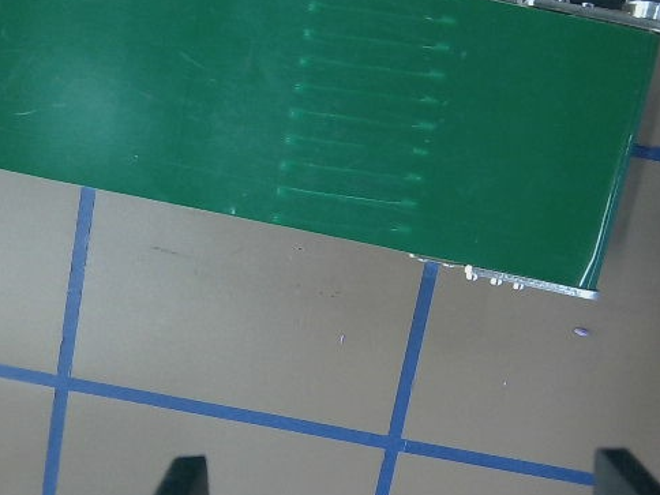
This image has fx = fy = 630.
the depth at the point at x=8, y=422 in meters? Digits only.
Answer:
0.477
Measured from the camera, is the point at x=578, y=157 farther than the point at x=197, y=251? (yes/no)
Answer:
No
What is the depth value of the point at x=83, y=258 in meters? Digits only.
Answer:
0.453
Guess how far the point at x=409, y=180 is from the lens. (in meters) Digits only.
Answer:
0.361
